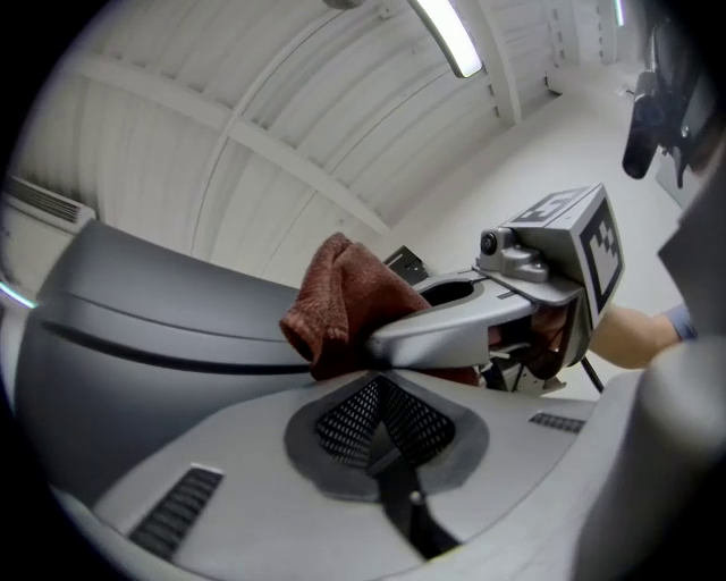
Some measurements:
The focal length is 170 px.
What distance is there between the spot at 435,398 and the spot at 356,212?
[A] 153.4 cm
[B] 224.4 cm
[A]
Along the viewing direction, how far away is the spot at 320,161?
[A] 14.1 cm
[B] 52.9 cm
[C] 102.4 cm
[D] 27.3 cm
[C]
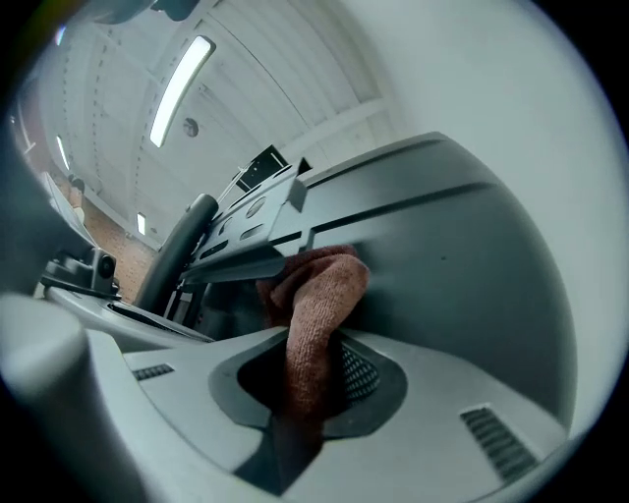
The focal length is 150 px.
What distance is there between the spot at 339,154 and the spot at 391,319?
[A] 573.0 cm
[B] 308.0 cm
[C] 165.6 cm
[C]
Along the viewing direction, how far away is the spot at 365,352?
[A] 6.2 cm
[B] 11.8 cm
[A]
